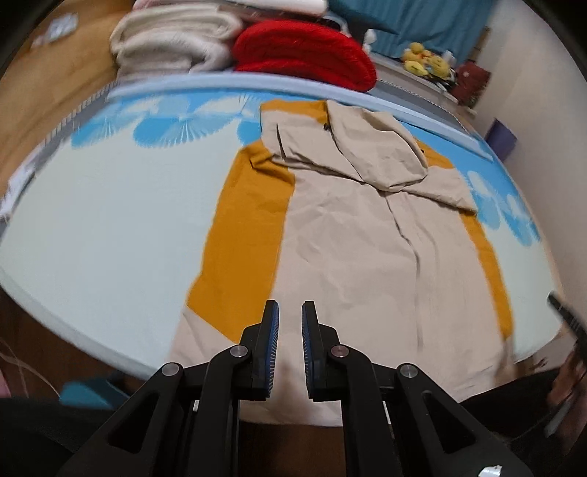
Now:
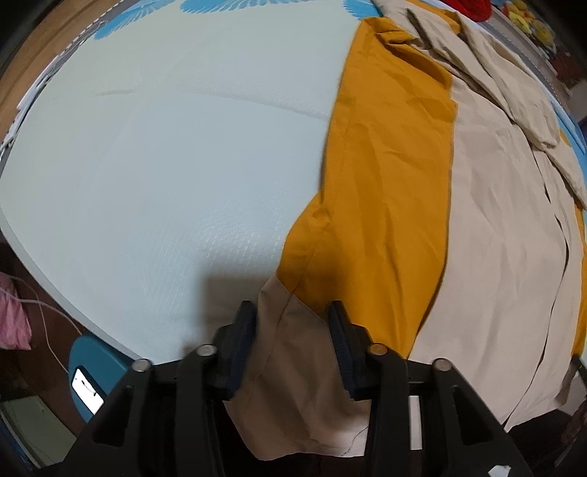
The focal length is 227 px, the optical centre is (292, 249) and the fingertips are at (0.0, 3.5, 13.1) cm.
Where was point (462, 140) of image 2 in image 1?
[292, 220]
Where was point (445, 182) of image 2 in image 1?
[275, 250]
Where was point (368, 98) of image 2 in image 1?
[228, 217]
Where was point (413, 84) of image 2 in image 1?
[260, 195]
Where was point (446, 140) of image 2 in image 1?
[279, 225]
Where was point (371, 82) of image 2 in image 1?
[232, 205]
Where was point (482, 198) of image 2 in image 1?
[304, 250]
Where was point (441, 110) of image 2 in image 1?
[277, 207]
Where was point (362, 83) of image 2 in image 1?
[227, 207]
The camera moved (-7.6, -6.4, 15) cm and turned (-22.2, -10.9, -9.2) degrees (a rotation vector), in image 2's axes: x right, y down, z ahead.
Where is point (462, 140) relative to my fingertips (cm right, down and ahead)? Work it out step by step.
Match in image 1: (292, 220)
Lens distortion: too large to triangulate
Estimated depth ≈ 14.6 cm
Right of the camera ≈ 15.7 cm
Down from the camera ≈ -10.1 cm
From the fingertips = (right, down, depth) - fingertips = (15.7, -10.1, 14.6) - (0.0, 3.5, 13.1) = (15.7, -13.6, 1.5) cm
Between the fingers? no
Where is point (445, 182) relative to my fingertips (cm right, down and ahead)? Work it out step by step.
Match in image 1: (275, 250)
Lens distortion: too large to triangulate
Estimated depth ≈ 13.8 cm
Right of the camera ≈ 11.6 cm
Down from the camera ≈ -5.1 cm
From the fingertips = (right, down, depth) - fingertips = (11.6, -5.1, 13.8) - (0.0, 3.5, 13.1) = (11.6, -8.6, 0.7) cm
Between the fingers? no
